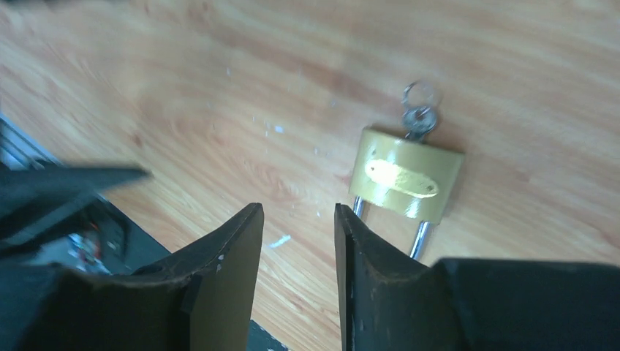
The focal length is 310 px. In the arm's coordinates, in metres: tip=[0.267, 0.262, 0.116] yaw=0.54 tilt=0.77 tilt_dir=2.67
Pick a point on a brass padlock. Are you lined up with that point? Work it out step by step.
Brass padlock: at (406, 171)
Where the gripper would land if it went straight down: (357, 171)
Gap right in the picture ≈ 0.036 m
Gap up in the picture ≈ 0.005 m
Picture right, in the arm's axes = (cos(yaw), sin(yaw)) = (cos(0.54), sin(0.54)) = (0.858, 0.514)
Picture up, in the arm's axes = (-sin(yaw), cos(yaw)) = (-0.514, 0.858)
Move = gap right · picture right + gap up · picture up = 0.036 · (0.858, 0.514) + 0.005 · (-0.514, 0.858) = (0.028, 0.023) m
Goal = tip + move = (0.267, 0.262) + (0.028, 0.023) = (0.295, 0.285) m
Distance to move = √(0.028² + 0.023²) = 0.036 m
Lined up (within 0.02 m)? 0.036 ≥ 0.02, so no
